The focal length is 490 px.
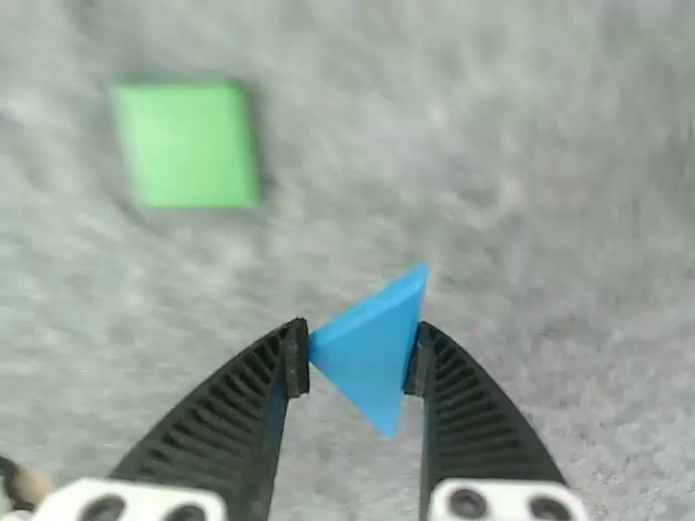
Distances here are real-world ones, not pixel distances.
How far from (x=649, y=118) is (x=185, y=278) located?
163 millimetres

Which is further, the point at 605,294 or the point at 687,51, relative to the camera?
the point at 605,294

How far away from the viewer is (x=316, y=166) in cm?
16.2

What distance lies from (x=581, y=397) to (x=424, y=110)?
5.31 inches

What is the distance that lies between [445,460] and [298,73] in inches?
4.54

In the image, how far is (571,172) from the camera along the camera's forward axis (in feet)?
0.533

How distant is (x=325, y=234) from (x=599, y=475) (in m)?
0.168

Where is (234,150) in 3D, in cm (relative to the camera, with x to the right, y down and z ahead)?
(-3.3, -3.2, 15.1)

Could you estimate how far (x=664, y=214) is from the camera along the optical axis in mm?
169

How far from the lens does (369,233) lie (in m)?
0.172

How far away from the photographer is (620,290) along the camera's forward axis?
18.1 cm

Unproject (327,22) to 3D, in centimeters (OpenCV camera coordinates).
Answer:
(-0.5, -6.7, 14.3)

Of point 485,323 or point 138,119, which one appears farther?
point 485,323

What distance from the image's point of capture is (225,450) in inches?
3.29

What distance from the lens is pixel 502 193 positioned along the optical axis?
6.52 inches

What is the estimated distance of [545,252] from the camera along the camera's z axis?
17.5 cm

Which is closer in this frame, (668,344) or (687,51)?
(687,51)

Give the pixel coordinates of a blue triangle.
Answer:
(371, 350)
